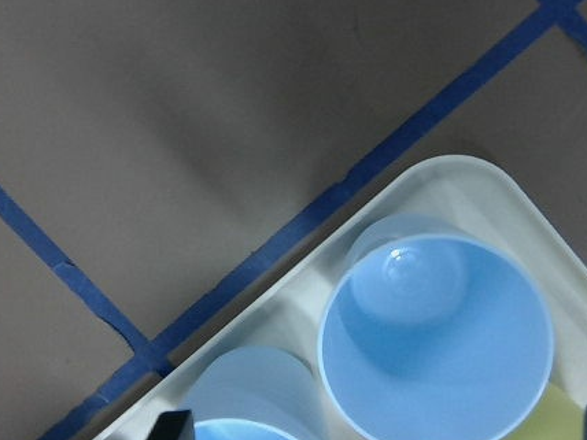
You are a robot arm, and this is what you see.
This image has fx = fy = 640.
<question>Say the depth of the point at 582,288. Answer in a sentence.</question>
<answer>The camera sees the point at 582,288 at a depth of 28.0 centimeters.</answer>
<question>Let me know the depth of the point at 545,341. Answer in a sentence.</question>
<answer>The point at 545,341 appears at a camera distance of 20.1 centimeters.</answer>
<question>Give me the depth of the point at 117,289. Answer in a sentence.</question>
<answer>The z-distance from the camera to the point at 117,289 is 29.7 centimeters.</answer>
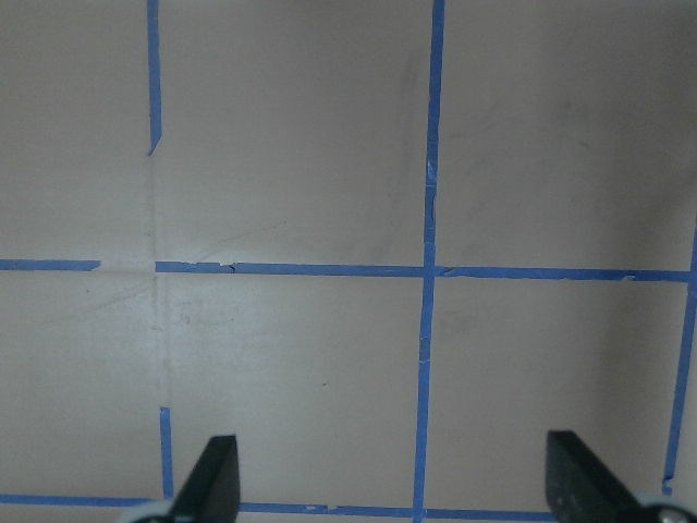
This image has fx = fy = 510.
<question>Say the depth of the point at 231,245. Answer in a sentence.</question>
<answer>The camera sees the point at 231,245 at a depth of 45.9 centimeters.</answer>
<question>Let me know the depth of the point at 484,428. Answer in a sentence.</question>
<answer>The point at 484,428 appears at a camera distance of 47.9 centimeters.</answer>
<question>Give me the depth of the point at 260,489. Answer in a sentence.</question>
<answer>The z-distance from the camera to the point at 260,489 is 49.6 centimeters.</answer>
